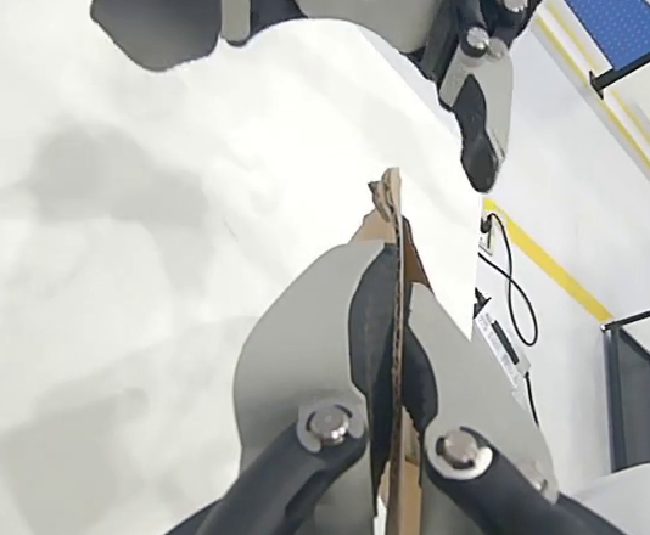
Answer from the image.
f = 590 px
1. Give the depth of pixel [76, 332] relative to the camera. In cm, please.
34.8 cm
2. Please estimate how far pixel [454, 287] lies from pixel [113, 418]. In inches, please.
15.6 in
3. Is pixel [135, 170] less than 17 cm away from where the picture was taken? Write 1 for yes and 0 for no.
0
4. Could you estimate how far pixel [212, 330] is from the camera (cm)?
41.0 cm
